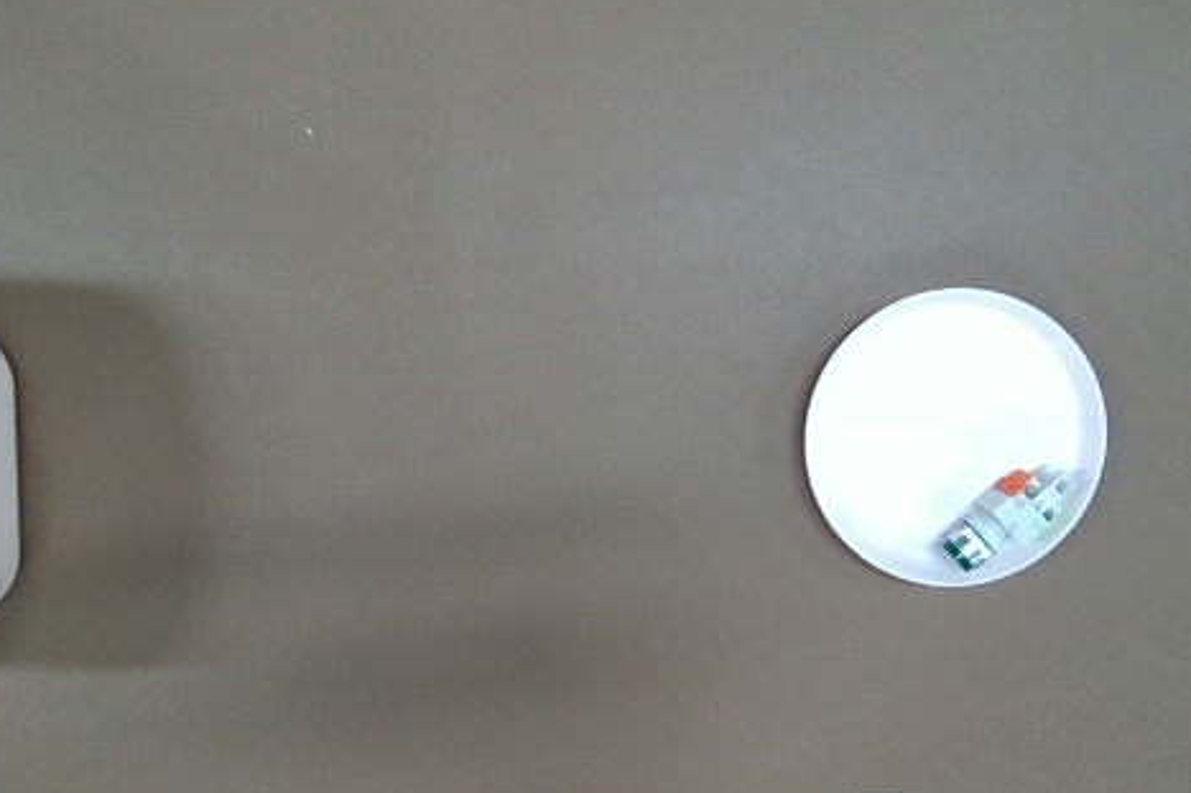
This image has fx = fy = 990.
Edge to edge, how wide is the plate in inches?
7.2 inches
